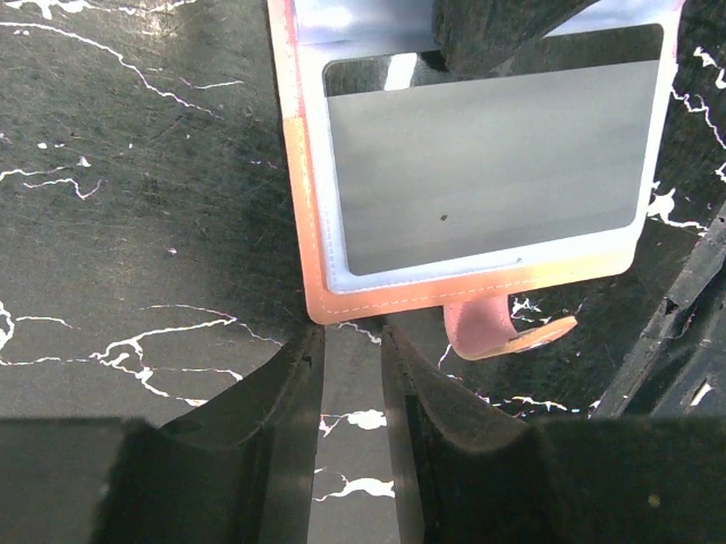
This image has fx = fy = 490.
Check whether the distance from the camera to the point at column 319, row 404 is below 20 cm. Yes.
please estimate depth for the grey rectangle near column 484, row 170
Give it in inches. Around 5.1 in.
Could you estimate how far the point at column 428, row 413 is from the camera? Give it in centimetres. Around 7.9 cm.
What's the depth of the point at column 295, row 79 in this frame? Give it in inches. Around 4.5 in.
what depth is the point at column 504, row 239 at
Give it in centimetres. Around 14.0 cm.
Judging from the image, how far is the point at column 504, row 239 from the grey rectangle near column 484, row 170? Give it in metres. Around 0.022 m.
